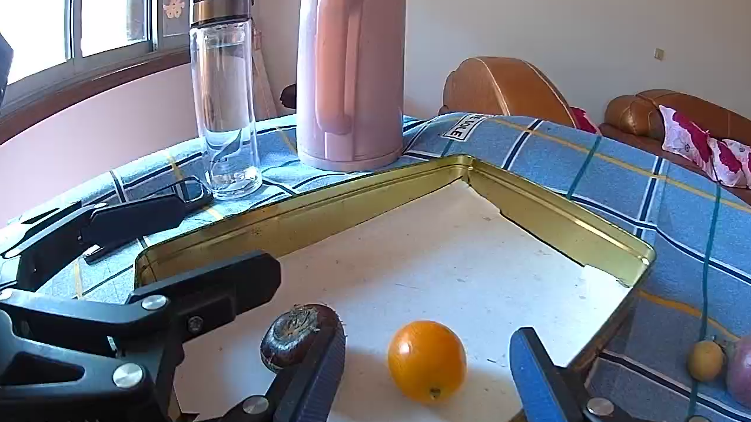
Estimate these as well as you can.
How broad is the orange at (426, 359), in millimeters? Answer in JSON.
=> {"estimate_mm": 36}
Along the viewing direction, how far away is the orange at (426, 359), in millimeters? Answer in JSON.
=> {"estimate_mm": 150}
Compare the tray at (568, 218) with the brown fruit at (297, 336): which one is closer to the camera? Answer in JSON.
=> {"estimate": "brown fruit"}
